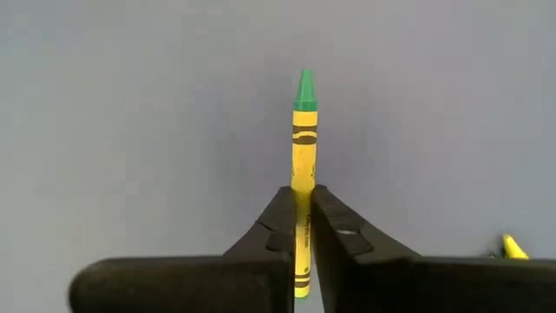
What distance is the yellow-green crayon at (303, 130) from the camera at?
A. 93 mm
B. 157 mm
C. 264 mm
A.
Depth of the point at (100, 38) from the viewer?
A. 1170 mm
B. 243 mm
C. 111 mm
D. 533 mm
C.
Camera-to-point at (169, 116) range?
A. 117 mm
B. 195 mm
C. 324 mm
A.
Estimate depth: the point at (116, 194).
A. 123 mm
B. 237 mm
A.
